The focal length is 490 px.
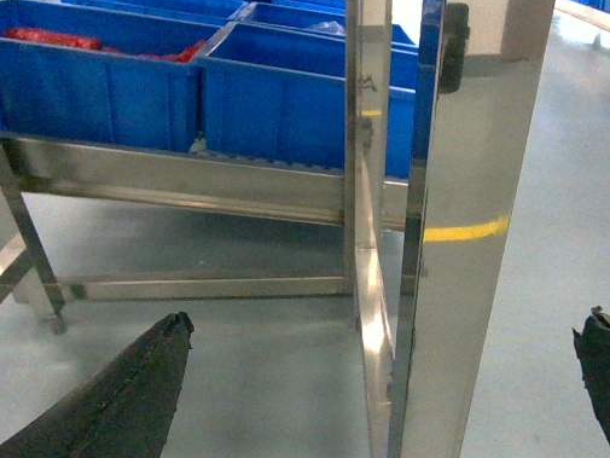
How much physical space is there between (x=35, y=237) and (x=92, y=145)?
18.2cm

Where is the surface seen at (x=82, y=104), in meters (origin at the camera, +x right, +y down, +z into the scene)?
(-0.387, -0.218, 0.862)

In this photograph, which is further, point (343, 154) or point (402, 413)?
point (343, 154)

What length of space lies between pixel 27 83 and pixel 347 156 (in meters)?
0.563

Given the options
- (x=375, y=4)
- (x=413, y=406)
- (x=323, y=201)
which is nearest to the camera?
(x=413, y=406)

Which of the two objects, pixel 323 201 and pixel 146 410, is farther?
pixel 323 201

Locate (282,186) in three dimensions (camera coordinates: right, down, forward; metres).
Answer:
(-0.042, -0.078, 0.885)

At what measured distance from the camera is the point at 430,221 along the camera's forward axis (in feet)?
0.630

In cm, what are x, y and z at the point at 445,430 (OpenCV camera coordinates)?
(8.7, 12.6, 29.9)

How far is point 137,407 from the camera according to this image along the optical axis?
85 millimetres

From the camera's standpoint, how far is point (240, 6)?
1378 millimetres

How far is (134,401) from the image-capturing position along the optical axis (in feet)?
0.277

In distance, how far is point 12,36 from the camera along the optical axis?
103.7 cm

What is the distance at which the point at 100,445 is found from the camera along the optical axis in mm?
76

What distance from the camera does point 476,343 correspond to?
0.247 meters

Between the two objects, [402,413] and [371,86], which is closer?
[402,413]

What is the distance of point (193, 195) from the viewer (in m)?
0.898

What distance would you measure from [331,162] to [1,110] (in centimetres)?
58.9

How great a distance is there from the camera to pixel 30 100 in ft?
2.842

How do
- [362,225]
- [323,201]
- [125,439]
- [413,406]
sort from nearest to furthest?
[125,439] < [413,406] < [362,225] < [323,201]

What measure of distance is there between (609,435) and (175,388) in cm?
8.4

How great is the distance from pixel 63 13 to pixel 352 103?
757 mm

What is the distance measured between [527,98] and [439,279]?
0.082 m
